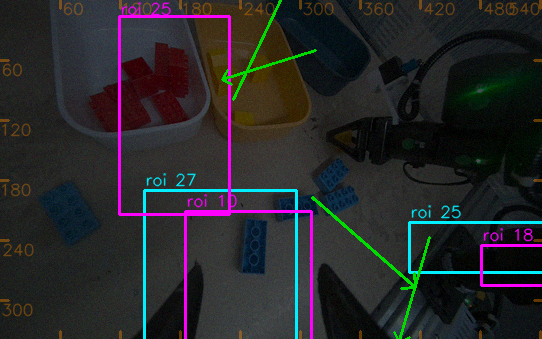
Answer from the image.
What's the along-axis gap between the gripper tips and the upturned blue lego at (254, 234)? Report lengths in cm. 13.5cm
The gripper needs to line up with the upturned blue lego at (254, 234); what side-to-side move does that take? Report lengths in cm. left by 0.6cm
